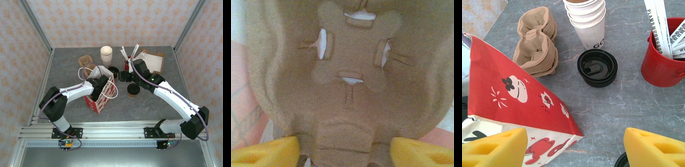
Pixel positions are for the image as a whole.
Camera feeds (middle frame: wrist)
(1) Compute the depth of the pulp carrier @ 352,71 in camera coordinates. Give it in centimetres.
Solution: 11.0 cm.
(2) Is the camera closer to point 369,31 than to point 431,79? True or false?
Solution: False.
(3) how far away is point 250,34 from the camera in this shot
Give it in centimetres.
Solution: 6.8 cm.
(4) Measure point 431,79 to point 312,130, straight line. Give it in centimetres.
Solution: 6.7 cm.
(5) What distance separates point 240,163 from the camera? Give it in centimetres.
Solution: 6.2 cm.
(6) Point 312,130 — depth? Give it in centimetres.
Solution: 8.2 cm.
